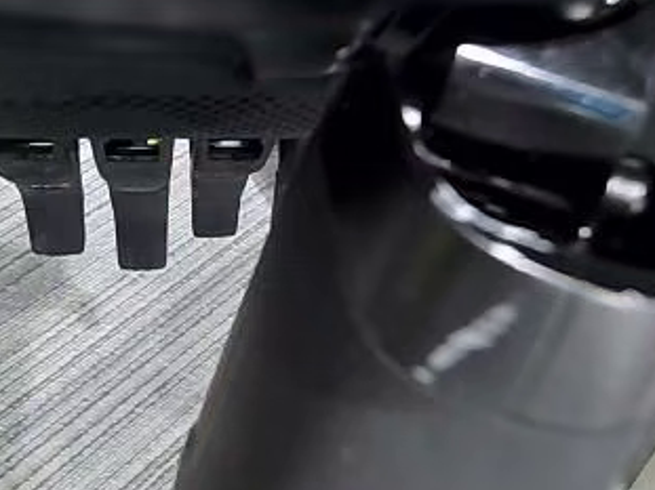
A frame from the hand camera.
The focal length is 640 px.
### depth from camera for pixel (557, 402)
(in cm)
8.1

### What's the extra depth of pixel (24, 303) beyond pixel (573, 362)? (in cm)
48.3

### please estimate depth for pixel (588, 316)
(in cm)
7.4

